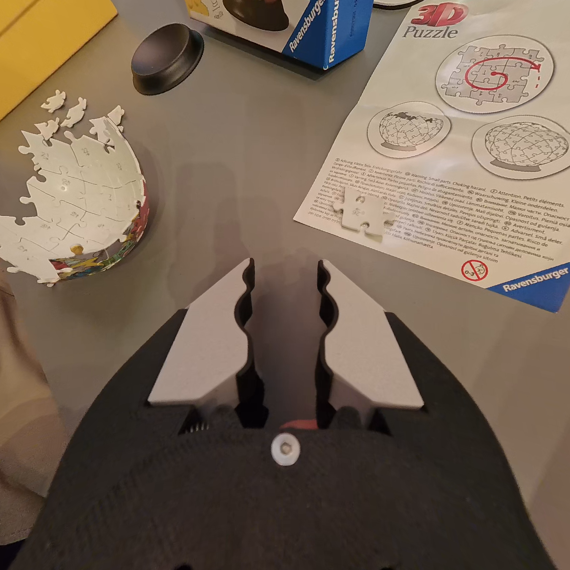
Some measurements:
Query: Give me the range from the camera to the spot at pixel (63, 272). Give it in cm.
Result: 14.0 cm
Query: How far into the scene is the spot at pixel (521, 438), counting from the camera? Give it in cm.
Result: 10.7 cm
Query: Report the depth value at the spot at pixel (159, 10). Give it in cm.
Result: 30.1 cm
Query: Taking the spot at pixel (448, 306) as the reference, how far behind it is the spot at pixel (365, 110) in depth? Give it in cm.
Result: 4.8 cm
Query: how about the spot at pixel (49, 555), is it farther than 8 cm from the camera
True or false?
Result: false
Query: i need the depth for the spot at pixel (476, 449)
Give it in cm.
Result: 5.4 cm
